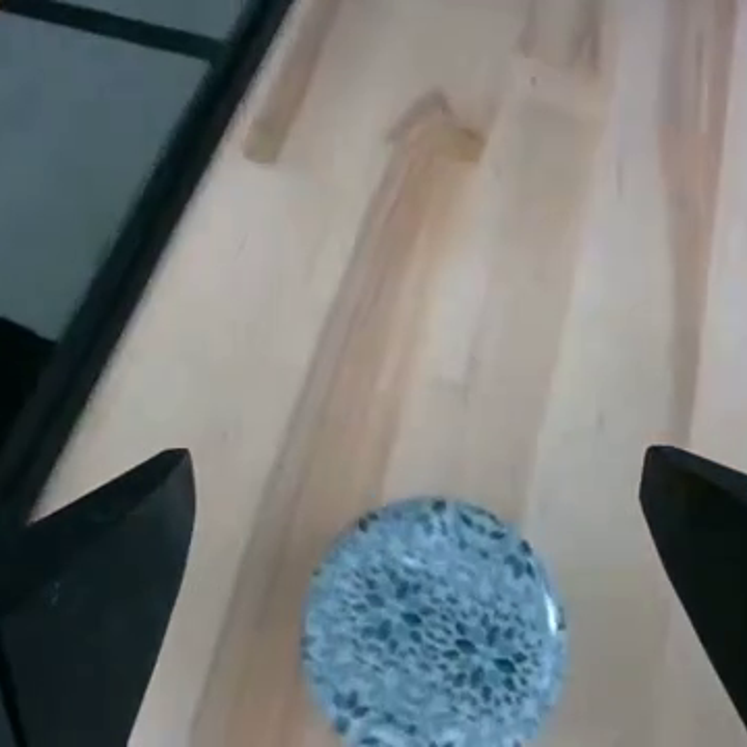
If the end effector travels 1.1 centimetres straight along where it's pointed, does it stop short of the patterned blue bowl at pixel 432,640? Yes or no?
Yes
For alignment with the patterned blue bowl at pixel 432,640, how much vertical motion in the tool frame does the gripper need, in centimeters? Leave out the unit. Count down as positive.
+5.5
